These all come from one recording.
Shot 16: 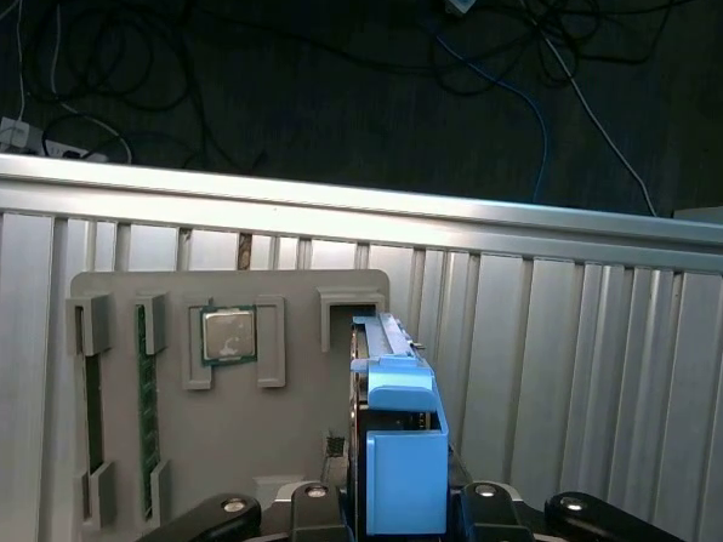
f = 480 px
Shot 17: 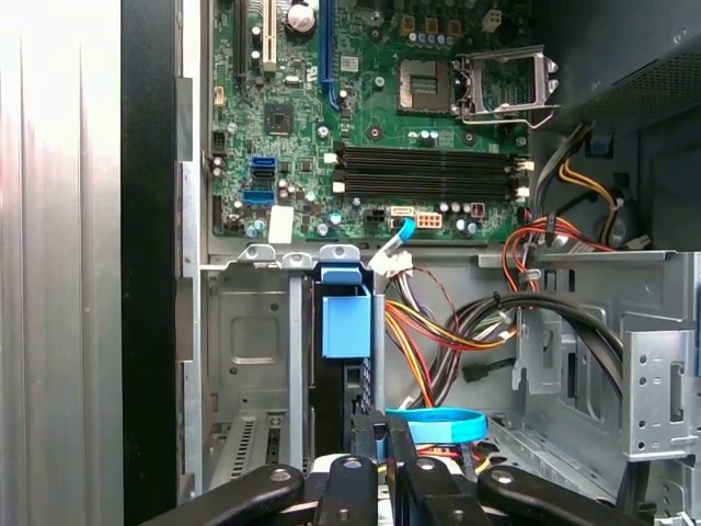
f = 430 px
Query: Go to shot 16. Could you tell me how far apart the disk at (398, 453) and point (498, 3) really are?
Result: 125.5 centimetres
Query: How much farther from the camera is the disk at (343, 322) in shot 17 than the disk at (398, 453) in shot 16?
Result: 7.0 centimetres
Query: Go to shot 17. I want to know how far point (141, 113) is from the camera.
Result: 15.9 centimetres
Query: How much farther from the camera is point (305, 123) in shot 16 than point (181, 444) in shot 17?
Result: 94.0 centimetres
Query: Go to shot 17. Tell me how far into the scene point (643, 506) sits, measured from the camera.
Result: 19.6 centimetres
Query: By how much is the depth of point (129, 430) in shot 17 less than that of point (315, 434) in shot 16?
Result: 16.4 centimetres
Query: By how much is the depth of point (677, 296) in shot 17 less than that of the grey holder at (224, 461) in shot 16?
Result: 10.6 centimetres
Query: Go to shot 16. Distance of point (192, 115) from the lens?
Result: 109.1 centimetres
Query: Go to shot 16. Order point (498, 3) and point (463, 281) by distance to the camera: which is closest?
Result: Point (463, 281)
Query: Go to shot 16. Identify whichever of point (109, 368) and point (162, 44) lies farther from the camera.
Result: Point (162, 44)
